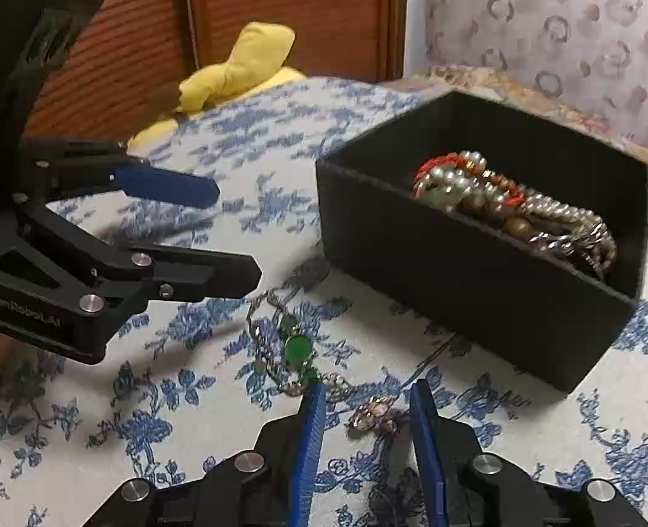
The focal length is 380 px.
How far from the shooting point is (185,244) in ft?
0.69

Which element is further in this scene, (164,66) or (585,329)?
(164,66)

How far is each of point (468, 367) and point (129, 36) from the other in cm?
89.2

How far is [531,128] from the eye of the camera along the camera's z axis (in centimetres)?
18.7

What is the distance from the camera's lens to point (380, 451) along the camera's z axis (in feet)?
0.39

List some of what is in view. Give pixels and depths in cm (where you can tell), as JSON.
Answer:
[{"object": "small gold trinket", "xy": [374, 415], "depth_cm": 12.7}, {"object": "green-stone chain", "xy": [293, 347]}, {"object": "black box", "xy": [469, 277], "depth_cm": 12.5}]

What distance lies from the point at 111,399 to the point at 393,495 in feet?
0.41

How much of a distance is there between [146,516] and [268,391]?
0.09 metres

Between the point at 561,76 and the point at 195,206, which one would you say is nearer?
the point at 195,206

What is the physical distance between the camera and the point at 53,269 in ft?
0.30

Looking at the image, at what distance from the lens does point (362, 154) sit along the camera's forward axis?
167 mm

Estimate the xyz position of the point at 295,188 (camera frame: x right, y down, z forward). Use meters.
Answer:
(-0.019, -0.048, 0.241)

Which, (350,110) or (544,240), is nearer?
(544,240)

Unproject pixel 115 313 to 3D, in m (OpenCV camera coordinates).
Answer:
(-0.060, 0.013, 0.096)

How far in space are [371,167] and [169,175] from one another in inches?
4.14

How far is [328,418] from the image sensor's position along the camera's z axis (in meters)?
0.13

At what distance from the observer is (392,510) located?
10.2 centimetres

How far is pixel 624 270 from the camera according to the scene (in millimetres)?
116
